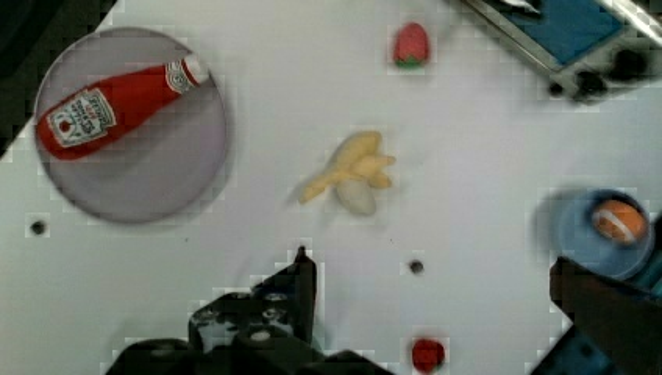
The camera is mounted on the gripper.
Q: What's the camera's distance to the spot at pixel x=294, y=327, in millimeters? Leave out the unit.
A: 110
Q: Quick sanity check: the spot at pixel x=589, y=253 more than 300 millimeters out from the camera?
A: yes
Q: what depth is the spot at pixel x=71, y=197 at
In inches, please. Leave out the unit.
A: 22.4
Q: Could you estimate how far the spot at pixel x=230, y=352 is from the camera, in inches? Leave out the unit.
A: 4.1
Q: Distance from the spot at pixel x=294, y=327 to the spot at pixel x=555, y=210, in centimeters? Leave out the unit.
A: 53.8
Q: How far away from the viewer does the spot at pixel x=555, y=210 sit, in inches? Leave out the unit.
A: 22.7
